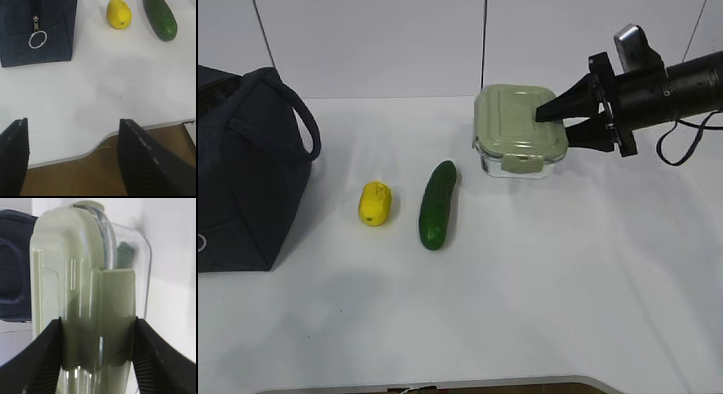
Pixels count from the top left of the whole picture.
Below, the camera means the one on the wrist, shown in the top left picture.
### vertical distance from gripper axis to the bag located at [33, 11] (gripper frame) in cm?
3.6 up

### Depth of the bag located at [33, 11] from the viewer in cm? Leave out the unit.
34.9

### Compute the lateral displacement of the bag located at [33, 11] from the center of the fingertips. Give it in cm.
5.7 to the left

